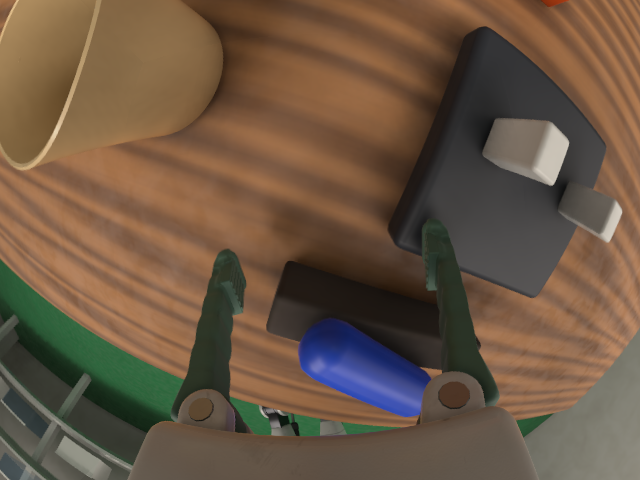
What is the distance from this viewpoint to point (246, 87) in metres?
0.165

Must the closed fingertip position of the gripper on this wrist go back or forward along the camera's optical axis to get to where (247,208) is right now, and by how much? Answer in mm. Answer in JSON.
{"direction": "forward", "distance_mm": 27}

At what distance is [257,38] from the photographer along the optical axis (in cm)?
14.8

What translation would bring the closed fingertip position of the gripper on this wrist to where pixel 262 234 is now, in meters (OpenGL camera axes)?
(-0.054, 0.014, -0.036)

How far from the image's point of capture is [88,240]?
8.70 inches

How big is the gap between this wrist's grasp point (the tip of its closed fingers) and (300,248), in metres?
0.046

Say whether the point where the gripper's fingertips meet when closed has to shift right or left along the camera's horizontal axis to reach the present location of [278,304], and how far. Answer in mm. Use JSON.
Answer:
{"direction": "left", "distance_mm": 35}

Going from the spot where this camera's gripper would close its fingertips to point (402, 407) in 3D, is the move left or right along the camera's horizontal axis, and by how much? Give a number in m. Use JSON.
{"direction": "right", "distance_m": 0.055}

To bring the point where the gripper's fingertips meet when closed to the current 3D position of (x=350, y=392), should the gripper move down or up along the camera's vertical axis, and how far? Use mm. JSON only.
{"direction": "down", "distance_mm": 91}

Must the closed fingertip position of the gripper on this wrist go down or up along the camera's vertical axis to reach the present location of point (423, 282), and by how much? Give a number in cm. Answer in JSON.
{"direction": "down", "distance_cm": 2.9}

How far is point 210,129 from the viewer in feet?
0.582

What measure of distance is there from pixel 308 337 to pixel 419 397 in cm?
9.9

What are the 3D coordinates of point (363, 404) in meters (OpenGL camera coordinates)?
(0.061, -0.231, -0.314)

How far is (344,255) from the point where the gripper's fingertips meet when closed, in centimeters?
4.4

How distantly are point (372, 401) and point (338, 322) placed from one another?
2.59 inches

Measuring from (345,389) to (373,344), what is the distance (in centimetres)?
3.6

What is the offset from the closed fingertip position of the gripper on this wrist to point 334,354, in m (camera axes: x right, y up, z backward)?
(0.002, -0.056, 0.035)

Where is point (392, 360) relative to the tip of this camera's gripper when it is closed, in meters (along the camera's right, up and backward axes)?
(0.043, -0.073, 0.014)

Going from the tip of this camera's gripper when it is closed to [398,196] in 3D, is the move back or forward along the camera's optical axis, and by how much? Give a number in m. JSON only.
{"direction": "forward", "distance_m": 0.020}

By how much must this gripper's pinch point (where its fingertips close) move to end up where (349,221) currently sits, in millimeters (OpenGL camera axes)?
(17, 25, -29)
